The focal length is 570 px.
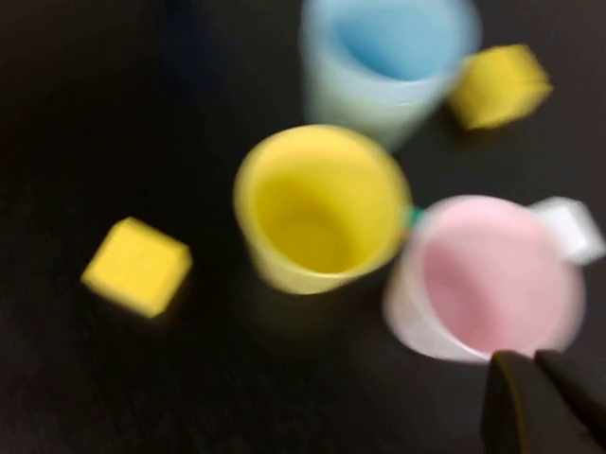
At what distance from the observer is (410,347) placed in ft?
1.092

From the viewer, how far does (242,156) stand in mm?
358

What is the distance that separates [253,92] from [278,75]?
0.84 inches

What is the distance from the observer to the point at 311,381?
318 millimetres

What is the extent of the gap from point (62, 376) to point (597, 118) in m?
0.373

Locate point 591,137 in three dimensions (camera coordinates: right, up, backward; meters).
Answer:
(0.199, 0.065, -0.388)

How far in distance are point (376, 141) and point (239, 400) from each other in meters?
0.172

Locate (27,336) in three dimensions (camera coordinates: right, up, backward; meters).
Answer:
(-0.142, -0.055, -0.307)

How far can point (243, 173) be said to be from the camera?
35.3 cm

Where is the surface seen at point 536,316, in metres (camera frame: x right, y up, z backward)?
(0.127, -0.044, -0.303)

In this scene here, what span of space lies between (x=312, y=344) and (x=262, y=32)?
0.682ft

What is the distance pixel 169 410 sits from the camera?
0.997 ft

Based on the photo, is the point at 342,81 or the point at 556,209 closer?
the point at 342,81

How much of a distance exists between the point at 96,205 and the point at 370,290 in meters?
0.169

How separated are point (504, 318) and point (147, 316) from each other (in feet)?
0.657

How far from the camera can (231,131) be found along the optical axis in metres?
0.361

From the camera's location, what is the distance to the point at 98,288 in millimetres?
320

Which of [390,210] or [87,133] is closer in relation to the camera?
[390,210]

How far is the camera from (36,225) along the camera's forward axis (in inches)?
12.87

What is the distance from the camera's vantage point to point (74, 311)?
0.314m

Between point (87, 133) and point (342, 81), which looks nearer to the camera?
point (342, 81)
